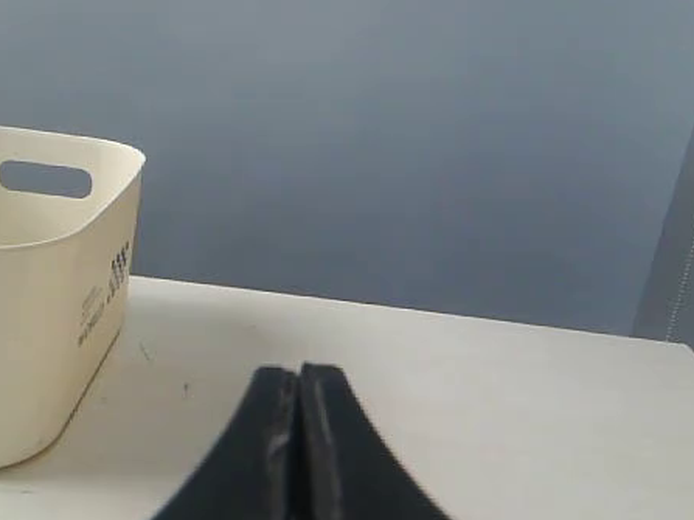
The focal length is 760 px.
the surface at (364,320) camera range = 671 mm
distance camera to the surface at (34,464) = 441 mm
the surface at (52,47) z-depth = 848 mm
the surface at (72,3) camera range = 829 mm
